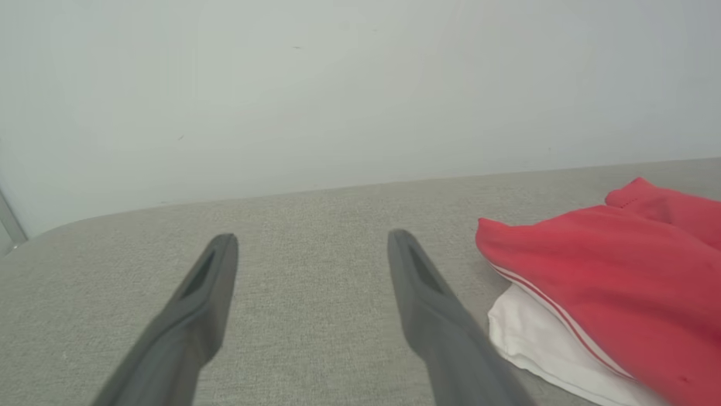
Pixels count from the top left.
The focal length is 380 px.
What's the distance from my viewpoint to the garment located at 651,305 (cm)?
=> That's 21.5 cm.
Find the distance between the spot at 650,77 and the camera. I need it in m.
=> 0.649 m, roughly.
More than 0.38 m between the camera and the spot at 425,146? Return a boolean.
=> True
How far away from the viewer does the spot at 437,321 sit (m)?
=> I'd estimate 0.075 m.
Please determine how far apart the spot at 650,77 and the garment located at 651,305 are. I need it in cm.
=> It comes to 59.9 cm.
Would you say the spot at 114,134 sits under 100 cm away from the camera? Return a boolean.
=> True
